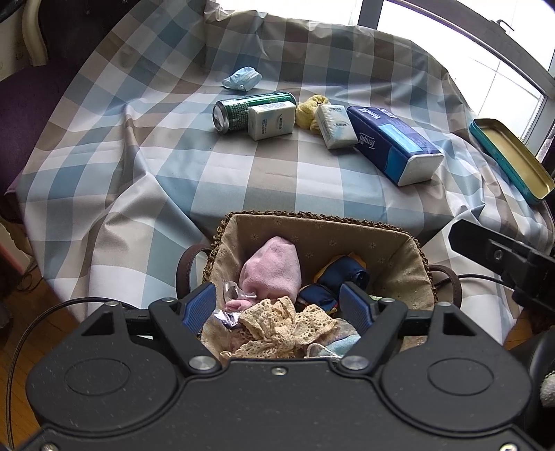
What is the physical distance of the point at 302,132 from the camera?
1.430 feet

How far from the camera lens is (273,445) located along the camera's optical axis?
3.5 cm

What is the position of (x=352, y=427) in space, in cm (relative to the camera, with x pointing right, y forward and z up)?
(1.4, 3.9, -4.0)

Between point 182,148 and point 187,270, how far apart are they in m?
0.24

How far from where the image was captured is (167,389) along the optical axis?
0.05 meters

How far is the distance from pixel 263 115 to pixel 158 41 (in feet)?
1.39

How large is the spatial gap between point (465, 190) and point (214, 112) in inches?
18.75

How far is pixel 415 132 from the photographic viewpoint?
1.259 ft

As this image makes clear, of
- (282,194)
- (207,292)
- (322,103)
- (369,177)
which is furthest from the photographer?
(322,103)

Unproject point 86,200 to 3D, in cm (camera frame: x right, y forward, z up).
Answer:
(-27.5, 29.0, 3.7)

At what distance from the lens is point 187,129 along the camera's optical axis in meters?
0.40

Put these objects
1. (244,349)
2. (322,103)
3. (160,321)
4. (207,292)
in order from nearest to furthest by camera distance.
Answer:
1. (160,321)
2. (207,292)
3. (244,349)
4. (322,103)

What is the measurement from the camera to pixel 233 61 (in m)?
0.59

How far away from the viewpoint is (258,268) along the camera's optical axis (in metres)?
0.26

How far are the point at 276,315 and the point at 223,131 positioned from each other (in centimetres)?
30.2

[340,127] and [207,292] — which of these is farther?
[340,127]

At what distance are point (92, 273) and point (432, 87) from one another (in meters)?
0.90

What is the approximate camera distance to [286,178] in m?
0.34

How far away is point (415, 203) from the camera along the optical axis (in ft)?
1.13

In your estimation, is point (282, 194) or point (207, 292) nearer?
point (207, 292)

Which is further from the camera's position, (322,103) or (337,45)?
(337,45)

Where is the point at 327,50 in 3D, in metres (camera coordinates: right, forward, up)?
(0.128, 0.576, 0.475)

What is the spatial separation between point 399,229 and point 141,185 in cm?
31.1
